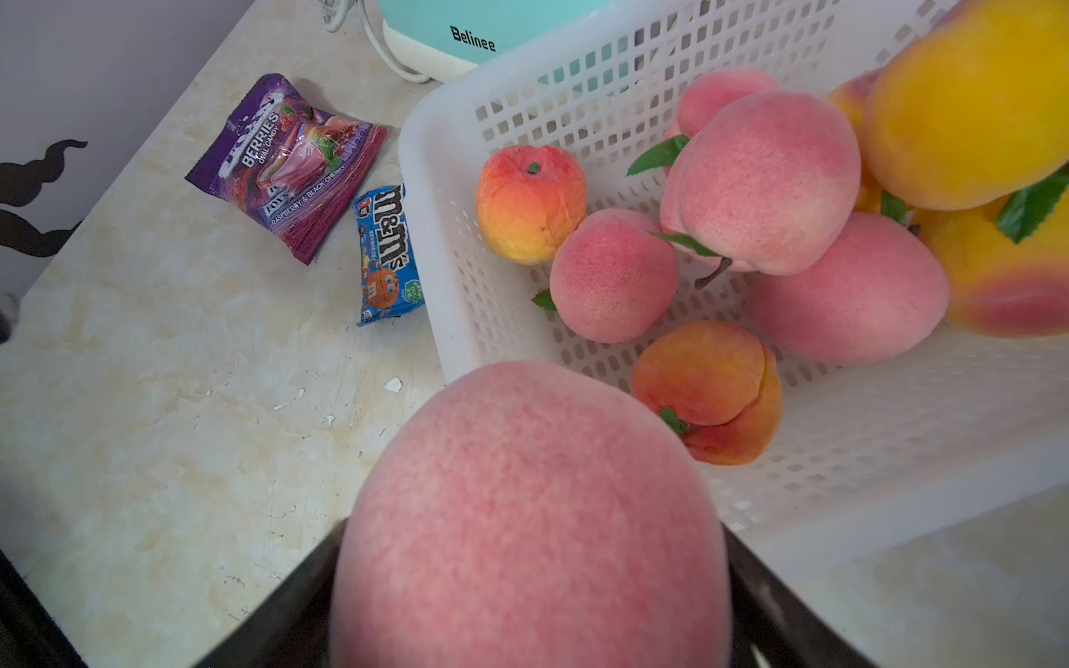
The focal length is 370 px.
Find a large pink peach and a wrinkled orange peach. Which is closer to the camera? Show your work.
Large pink peach: pixel (614, 276), depth ≈ 20.1 cm
Wrinkled orange peach: pixel (707, 374), depth ≈ 18.0 cm
Compare the depths: 18.0 < 20.1
Answer: wrinkled orange peach
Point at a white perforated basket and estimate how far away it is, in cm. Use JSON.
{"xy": [918, 439], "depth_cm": 15.7}
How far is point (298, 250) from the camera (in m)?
0.324
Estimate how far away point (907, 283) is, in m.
0.174
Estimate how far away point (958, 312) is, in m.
0.196
